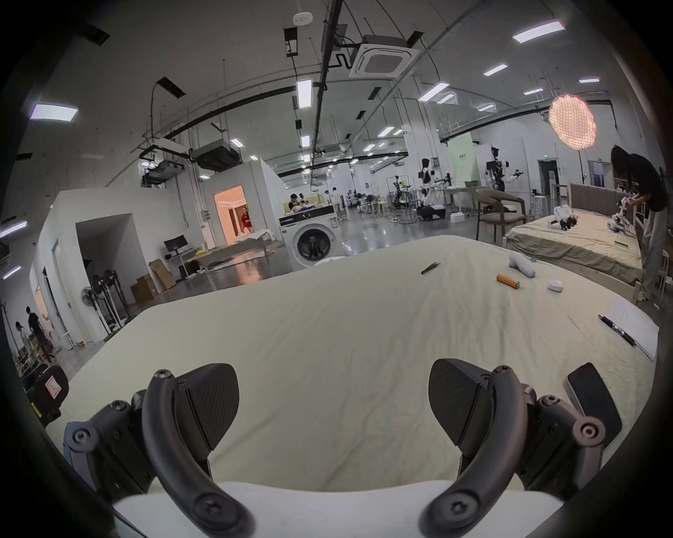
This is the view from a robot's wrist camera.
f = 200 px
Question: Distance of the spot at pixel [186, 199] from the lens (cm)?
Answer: About 514.2 cm.

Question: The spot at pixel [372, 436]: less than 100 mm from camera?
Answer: no

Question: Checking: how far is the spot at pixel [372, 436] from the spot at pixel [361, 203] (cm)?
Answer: Around 774.2 cm.

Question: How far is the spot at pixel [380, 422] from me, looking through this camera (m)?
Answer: Looks like 0.216 m.

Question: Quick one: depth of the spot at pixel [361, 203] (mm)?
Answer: Looks like 7372 mm.

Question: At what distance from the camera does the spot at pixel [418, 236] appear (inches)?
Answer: 132.6 in or so.

